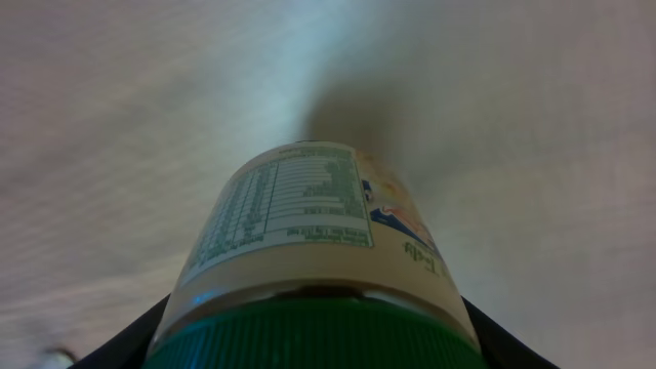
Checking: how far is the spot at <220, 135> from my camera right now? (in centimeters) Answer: Roughly 21.8 cm
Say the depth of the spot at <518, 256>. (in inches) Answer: Roughly 9.2 in
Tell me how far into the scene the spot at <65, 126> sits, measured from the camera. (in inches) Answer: Roughly 8.7 in
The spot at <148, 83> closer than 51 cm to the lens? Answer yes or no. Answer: Yes
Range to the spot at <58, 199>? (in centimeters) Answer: Roughly 23.7 cm
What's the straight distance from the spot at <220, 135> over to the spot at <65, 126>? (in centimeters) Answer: Roughly 10.7 cm
